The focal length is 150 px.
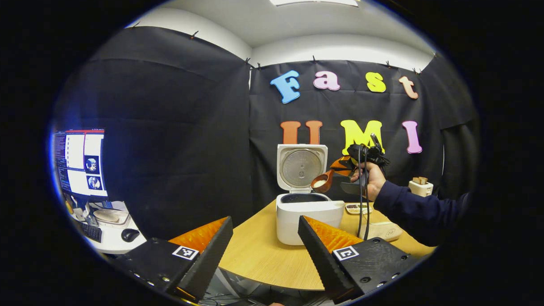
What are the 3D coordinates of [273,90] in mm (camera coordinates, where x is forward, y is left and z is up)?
(1106, -11, 603)

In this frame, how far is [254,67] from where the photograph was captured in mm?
1166

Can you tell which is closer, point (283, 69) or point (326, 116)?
point (326, 116)

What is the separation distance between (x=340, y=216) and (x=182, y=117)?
879mm

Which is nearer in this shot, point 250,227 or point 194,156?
point 250,227

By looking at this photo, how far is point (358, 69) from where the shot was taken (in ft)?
2.849

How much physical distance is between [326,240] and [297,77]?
126.4 centimetres

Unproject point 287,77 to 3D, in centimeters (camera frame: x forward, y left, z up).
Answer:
(107.1, -13.1, 74.8)

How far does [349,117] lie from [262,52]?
1.314 metres

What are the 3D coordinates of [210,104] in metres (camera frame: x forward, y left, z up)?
(0.794, 0.388, 0.347)

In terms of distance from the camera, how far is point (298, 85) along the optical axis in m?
1.037

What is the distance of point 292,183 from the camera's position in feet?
2.049

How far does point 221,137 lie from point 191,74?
1.710 ft

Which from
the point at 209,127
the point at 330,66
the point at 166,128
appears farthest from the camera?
the point at 330,66

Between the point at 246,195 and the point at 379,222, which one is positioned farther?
the point at 246,195

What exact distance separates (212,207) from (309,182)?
1.982 feet

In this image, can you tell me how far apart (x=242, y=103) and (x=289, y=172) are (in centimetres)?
74.2

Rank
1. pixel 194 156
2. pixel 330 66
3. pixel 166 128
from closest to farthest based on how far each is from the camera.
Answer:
pixel 166 128
pixel 194 156
pixel 330 66

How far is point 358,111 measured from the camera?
2.892ft

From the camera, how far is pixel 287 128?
104.6 centimetres

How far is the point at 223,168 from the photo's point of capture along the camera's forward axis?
86.5cm

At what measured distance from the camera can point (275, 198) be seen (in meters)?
1.044

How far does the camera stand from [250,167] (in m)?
1.060
